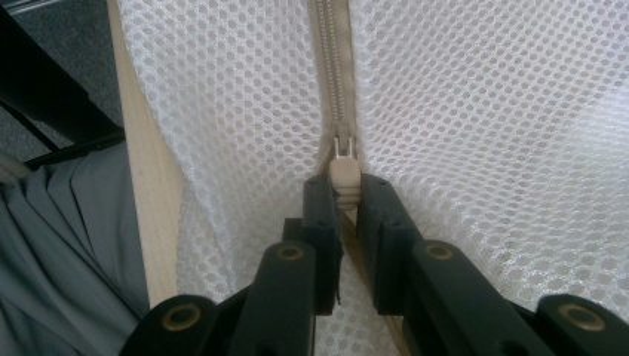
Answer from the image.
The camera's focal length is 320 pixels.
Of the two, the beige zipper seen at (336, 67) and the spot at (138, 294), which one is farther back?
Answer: The spot at (138, 294) is deeper.
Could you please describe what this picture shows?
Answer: A black robotic or hand-held gripper is closed around the beige pull of a zipper on white mesh fabric, with a light wooden edge and some grey cloth visible at the left.
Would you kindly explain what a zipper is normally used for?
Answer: A zipper is normally used to open and close an opening in fabric, such as on a bag or garment.
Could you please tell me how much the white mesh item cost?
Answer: I'm sorry, but I can't tell its price from the photo.
